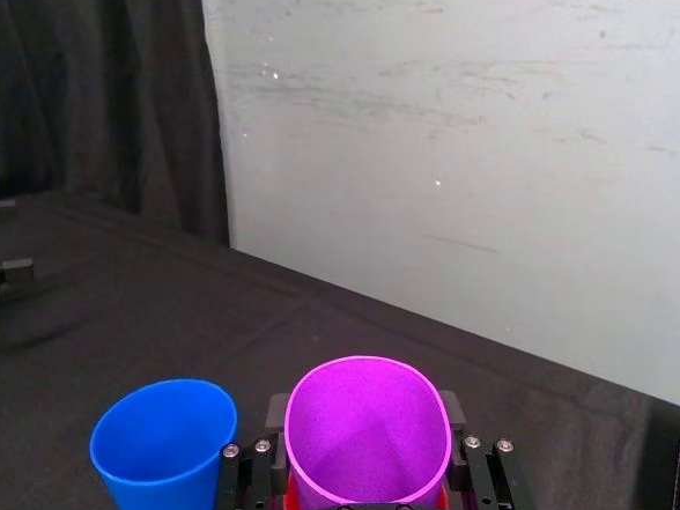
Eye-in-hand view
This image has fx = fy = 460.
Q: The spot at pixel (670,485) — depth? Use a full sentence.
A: The depth of the spot at pixel (670,485) is 27.4cm.
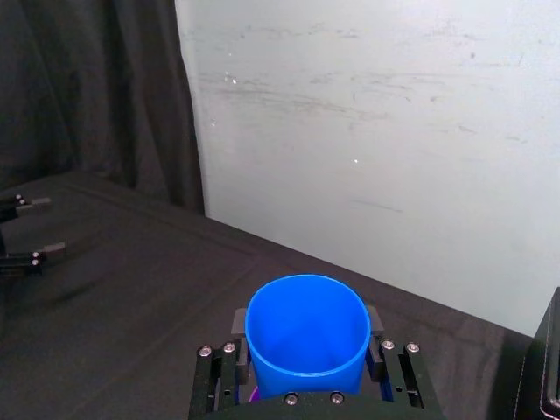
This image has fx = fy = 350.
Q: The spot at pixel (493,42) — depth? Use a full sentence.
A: The depth of the spot at pixel (493,42) is 51.6cm.
